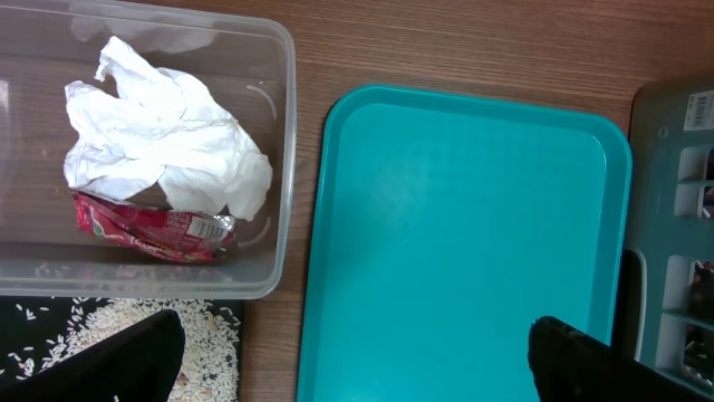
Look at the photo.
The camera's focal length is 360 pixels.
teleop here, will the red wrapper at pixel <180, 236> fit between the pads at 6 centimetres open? Yep.
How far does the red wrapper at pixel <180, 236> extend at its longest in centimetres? Roughly 12.2 centimetres.
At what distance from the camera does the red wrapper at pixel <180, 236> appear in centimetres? Roughly 30.7 centimetres.
